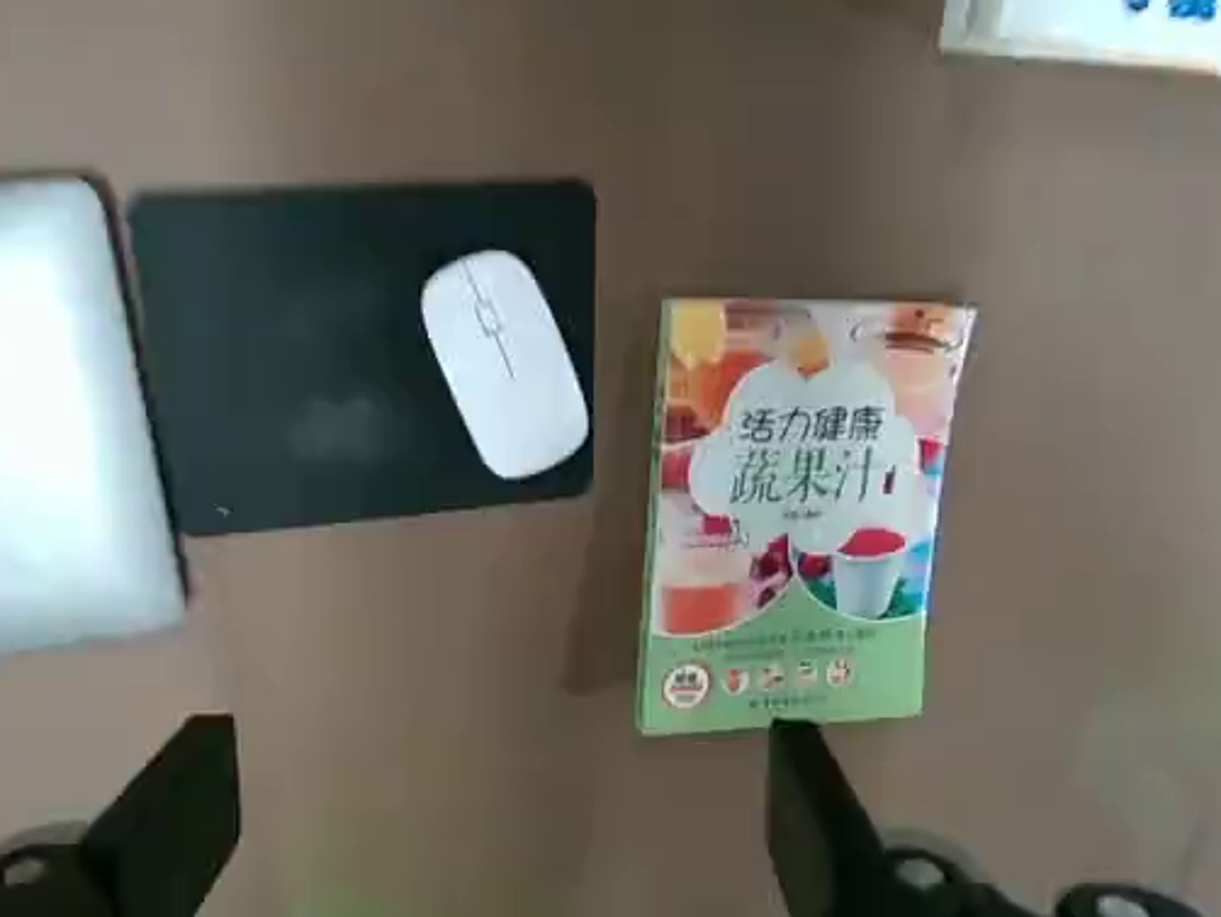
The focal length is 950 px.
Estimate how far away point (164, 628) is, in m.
0.462
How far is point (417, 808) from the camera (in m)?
0.540
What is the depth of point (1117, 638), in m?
0.647
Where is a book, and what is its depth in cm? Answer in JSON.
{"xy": [801, 429], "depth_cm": 50.6}
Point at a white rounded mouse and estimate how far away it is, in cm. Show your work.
Location: (497, 344)
Endpoints: (461, 258), (551, 468)
Size in the image = sqrt((551 - 461)**2 + (468 - 258)**2) = 228 px
Physical size ~ 11.3 cm
Depth = focal length * physical size / size in the image = 950 * 11.3 / 228 = 47.1 cm
